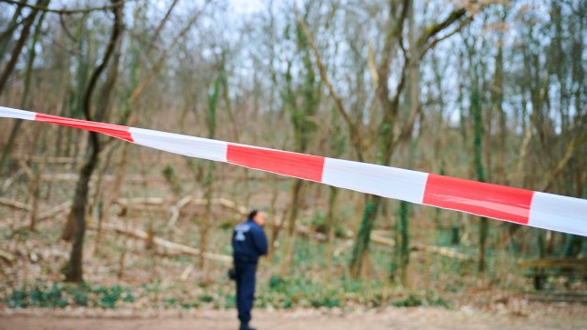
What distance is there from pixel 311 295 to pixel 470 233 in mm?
10994

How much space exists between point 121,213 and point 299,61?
910 centimetres

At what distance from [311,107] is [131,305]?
8023 mm

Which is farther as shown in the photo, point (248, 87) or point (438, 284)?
point (248, 87)

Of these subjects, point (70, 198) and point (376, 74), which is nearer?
point (376, 74)

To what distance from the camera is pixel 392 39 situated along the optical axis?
11.2 meters

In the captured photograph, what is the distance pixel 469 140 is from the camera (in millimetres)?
18820

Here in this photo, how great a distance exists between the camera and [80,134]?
73.4ft

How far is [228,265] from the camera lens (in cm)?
1450

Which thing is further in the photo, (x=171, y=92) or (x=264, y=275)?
(x=171, y=92)

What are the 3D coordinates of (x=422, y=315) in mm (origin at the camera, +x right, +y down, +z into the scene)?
(2429, 2823, 9073)

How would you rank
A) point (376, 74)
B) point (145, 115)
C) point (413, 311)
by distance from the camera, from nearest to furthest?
point (413, 311) < point (376, 74) < point (145, 115)

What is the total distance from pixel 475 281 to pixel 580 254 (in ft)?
12.5

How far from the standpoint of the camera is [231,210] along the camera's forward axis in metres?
19.5

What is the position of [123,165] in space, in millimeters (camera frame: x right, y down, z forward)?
(-5577, 29, 15692)

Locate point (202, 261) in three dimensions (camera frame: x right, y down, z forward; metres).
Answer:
(-2.59, 2.74, 13.66)

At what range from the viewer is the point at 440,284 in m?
12.4

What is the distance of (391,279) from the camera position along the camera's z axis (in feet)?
35.8

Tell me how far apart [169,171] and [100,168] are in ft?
11.2

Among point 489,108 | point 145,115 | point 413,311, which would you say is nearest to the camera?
point 413,311

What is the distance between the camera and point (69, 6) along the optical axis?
469 inches

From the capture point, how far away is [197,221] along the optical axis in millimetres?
18765

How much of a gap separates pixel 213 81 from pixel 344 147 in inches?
189
